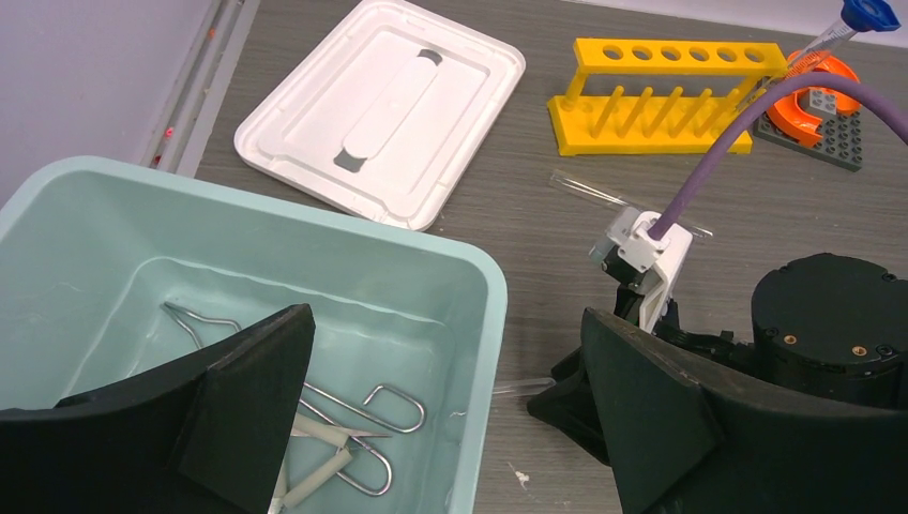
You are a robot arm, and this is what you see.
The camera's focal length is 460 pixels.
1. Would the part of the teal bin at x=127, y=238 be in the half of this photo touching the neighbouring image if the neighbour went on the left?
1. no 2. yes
2
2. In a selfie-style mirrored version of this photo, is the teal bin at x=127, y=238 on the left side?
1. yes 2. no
2
